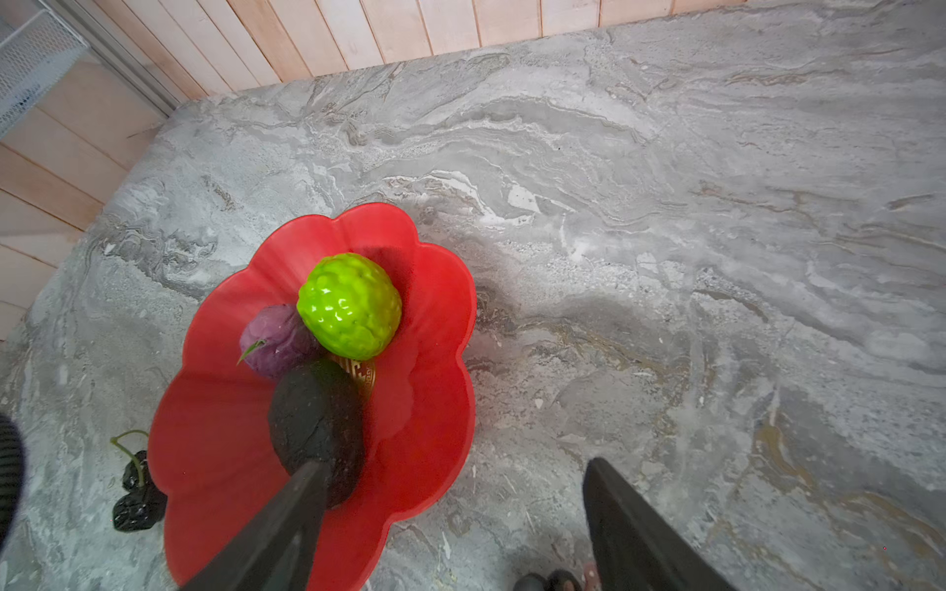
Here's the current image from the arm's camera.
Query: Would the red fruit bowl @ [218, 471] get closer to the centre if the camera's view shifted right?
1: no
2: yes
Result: 1: no
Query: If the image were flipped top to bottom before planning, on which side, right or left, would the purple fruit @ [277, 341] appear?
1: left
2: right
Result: 1: left
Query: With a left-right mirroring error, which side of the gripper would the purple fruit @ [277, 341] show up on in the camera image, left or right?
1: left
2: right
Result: 2: right
